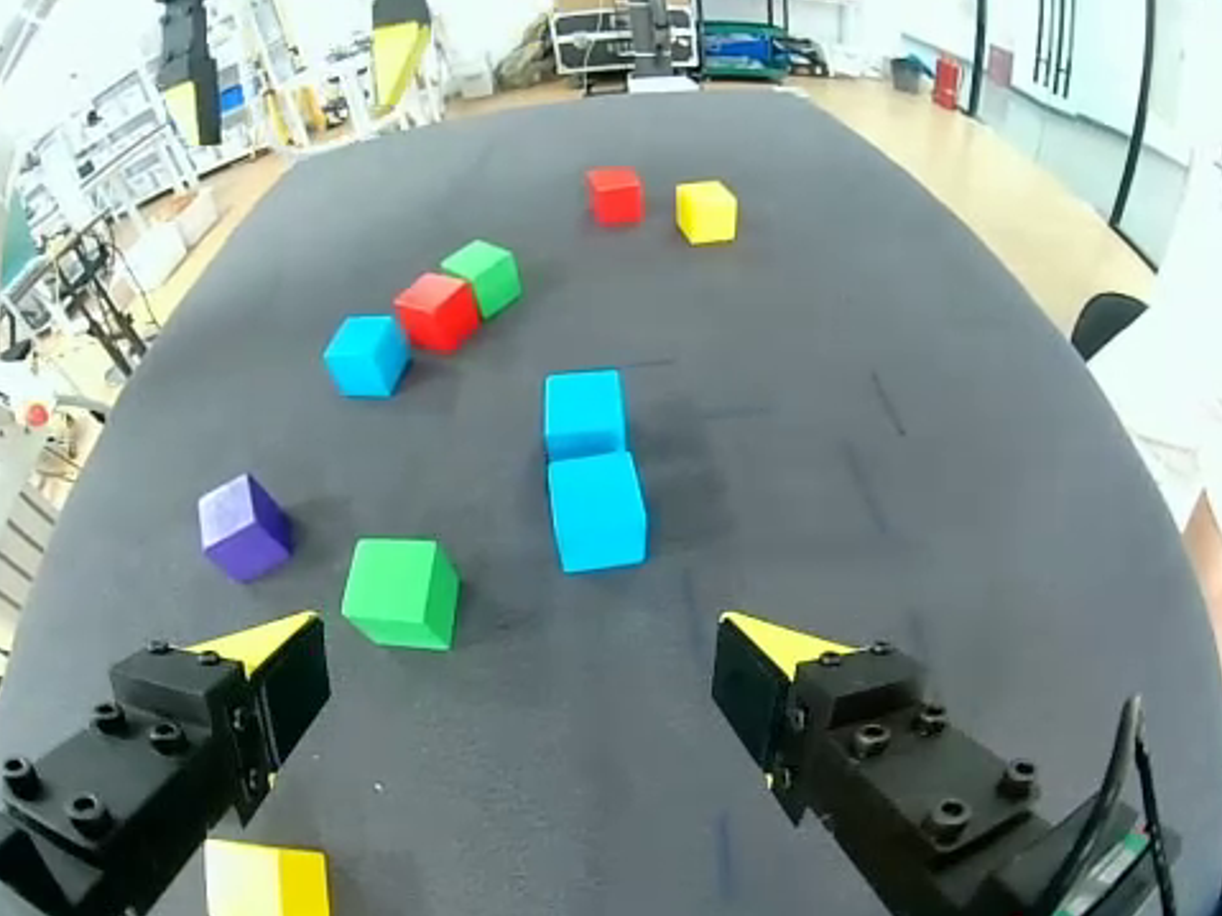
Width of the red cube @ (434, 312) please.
4 centimetres.
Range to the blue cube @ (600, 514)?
17 centimetres.
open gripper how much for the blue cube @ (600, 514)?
3 centimetres.
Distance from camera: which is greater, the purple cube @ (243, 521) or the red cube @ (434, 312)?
The red cube.
